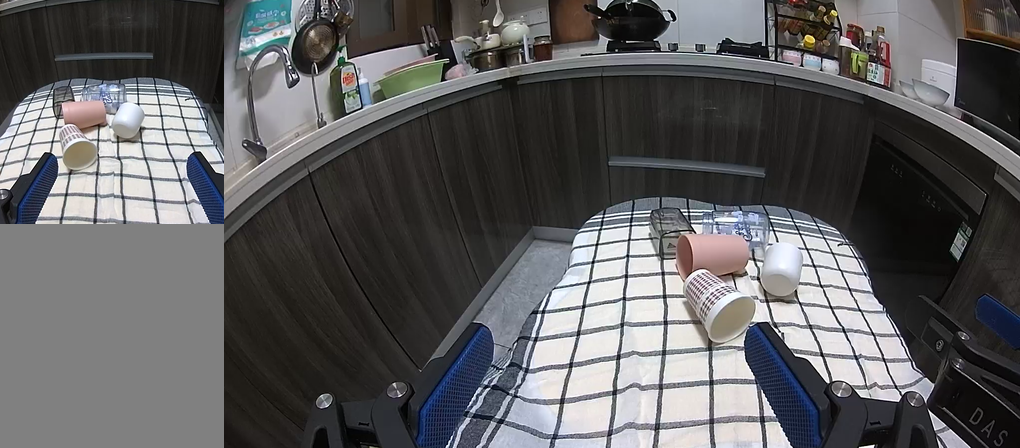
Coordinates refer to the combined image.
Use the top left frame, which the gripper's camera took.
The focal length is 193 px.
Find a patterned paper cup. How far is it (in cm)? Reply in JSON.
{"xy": [77, 146], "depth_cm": 35.9}
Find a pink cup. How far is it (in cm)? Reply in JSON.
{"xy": [85, 114], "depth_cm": 46.0}
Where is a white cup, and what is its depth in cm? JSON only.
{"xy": [128, 120], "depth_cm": 42.7}
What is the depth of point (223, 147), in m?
0.953
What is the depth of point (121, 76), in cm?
114.6
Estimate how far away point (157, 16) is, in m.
0.925
